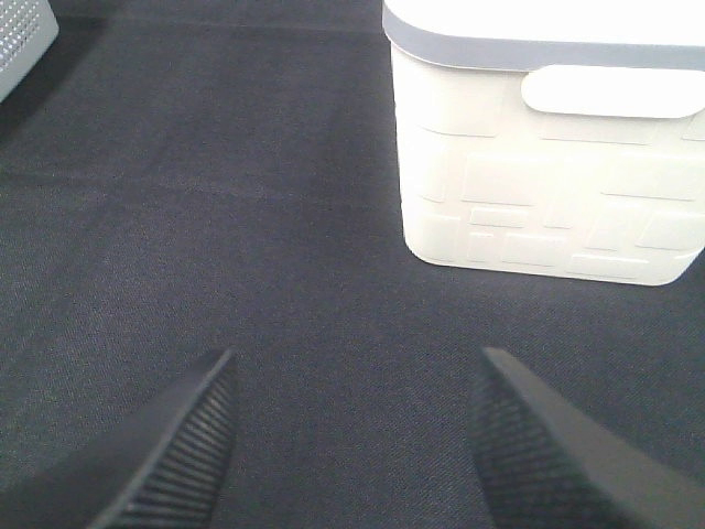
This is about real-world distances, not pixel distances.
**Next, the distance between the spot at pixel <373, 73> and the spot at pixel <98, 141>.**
0.30 m.

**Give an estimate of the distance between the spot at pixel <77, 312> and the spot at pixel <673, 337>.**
0.45 m.

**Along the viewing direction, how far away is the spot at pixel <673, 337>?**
0.40 m.

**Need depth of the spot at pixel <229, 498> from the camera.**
0.34 m.

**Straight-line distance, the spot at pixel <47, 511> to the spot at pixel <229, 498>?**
0.31 m.

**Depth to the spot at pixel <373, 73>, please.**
0.63 m.

